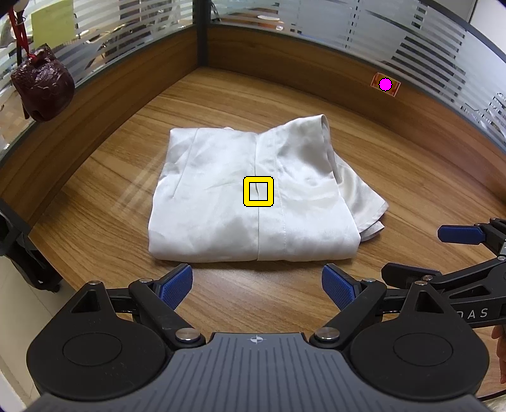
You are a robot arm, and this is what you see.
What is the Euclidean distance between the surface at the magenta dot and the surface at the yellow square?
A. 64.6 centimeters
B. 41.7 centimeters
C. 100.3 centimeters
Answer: B
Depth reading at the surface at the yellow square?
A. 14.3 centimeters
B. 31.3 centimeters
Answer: B
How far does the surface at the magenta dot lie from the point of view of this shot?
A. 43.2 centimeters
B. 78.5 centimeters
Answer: A
